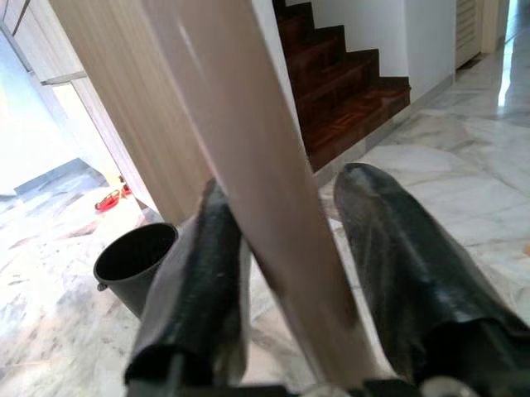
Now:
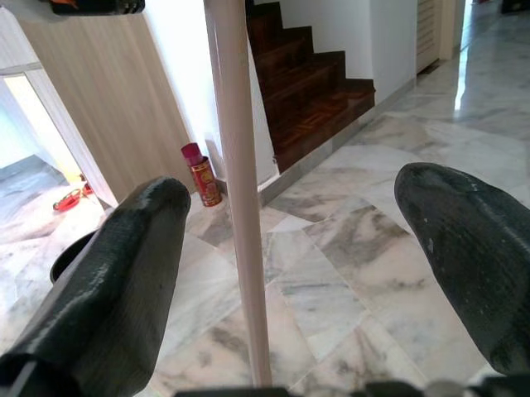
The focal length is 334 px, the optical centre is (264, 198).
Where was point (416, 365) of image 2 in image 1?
hidden
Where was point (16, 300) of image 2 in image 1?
[63, 293]
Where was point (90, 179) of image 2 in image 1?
[129, 181]
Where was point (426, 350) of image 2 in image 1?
hidden
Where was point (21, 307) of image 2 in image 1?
[67, 300]
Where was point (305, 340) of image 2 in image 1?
hidden
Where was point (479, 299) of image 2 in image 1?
on the gripper
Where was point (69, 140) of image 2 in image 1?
[110, 143]
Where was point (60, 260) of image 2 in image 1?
[103, 257]
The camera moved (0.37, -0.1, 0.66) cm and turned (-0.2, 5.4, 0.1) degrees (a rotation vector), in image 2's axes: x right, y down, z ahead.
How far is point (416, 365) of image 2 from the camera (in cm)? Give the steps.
Same point in image 1: hidden, so can't triangulate
Estimated depth ≈ 83.0 cm
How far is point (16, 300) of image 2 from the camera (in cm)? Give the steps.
Same point in image 1: (63, 293)
Lens distortion: small
Corrected for the turn = (63, 293) rotated by (0.2, -5.4, -0.1) degrees = (18, 298)
Shift in x = 18 - 16 = 2 px, too small to triangulate
Estimated depth ≈ 139.1 cm
